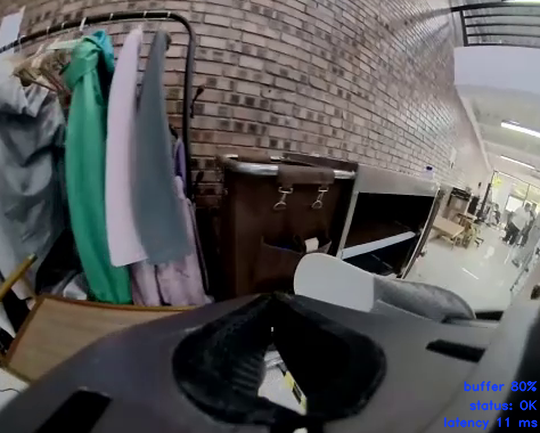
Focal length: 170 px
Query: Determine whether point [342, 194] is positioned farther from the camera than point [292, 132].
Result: no
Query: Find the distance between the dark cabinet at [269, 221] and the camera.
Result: approx. 426 mm
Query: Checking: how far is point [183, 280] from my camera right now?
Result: approx. 516 mm
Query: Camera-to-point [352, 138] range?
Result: approx. 1027 mm
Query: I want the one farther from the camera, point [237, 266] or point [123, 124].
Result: point [237, 266]
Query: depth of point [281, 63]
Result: approx. 684 mm
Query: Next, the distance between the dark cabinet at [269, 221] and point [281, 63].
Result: approx. 820 mm
